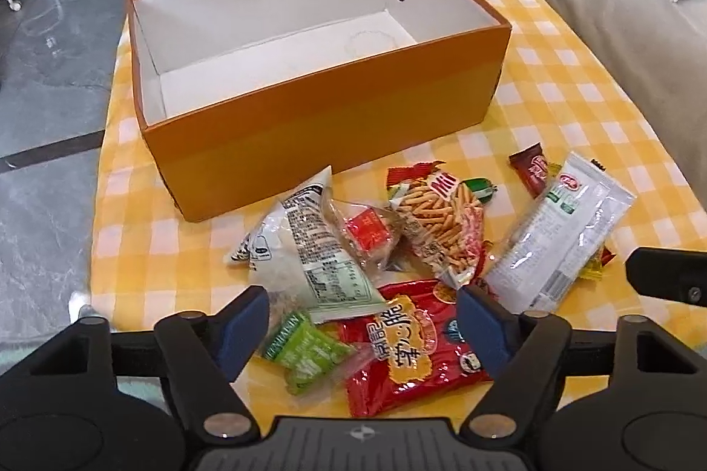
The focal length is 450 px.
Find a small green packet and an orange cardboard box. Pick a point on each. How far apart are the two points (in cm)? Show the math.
Small green packet: at (309, 348), depth: about 25.8 cm
Orange cardboard box: at (323, 121), depth: about 33.0 cm
Offset in the image plane: about 14.5 cm
Depth offset = 33.0 - 25.8 = 7.2 cm
Distance = sqrt(offset in the image plane^2 + depth offset^2) = sqrt(14.5^2 + 7.2^2) = 16.2 cm
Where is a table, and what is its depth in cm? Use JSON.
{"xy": [552, 84], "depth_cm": 46.5}
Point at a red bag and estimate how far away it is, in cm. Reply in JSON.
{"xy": [413, 352], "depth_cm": 27.9}
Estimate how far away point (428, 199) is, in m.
0.29
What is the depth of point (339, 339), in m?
0.29
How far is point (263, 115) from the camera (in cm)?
29.8
